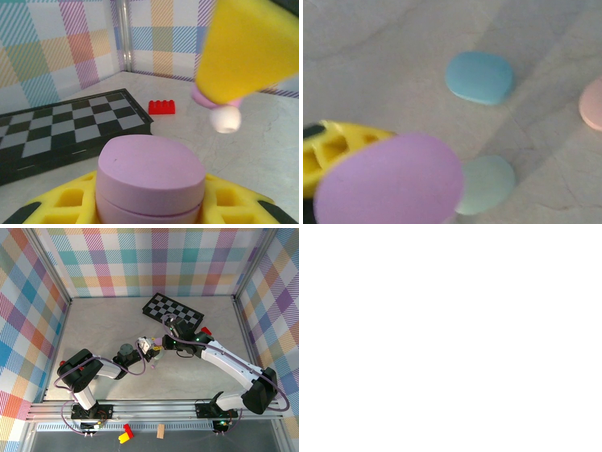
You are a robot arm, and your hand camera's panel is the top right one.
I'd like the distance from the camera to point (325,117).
around 34.6 centimeters
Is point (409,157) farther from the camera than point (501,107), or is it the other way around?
point (501,107)
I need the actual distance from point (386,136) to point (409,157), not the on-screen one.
around 2.2 centimeters
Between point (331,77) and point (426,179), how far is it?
around 27.4 centimeters
